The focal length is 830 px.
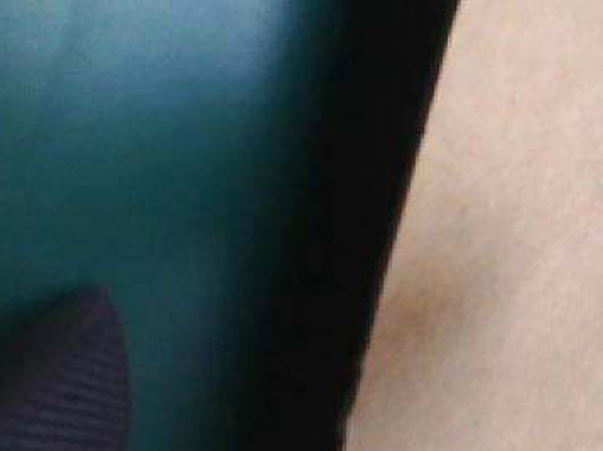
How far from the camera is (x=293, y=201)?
13.6 centimetres

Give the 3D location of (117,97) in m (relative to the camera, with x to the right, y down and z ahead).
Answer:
(-0.026, -0.018, 0.119)

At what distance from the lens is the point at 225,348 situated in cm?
14.0

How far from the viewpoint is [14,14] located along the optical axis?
0.365ft

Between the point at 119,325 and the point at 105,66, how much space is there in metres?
0.037

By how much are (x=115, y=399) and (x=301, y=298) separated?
0.114 feet

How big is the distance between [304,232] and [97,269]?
3.3cm

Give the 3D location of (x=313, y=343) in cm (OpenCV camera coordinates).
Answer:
(0.2, 2.0, 14.7)

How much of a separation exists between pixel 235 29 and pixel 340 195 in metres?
0.033

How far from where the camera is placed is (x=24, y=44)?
11.3 centimetres

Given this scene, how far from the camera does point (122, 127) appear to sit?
0.120 m

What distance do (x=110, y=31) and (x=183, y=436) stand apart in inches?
2.60

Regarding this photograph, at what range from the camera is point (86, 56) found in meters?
0.117

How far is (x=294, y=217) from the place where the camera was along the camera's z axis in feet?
0.450

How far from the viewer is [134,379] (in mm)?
135

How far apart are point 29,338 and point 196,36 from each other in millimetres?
46

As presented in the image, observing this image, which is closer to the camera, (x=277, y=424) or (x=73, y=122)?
(x=73, y=122)

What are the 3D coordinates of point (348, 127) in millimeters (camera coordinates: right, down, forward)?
(8, -16, 136)

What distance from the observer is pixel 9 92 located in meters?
0.115

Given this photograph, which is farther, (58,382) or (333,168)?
(333,168)

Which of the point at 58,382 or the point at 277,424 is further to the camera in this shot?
the point at 277,424
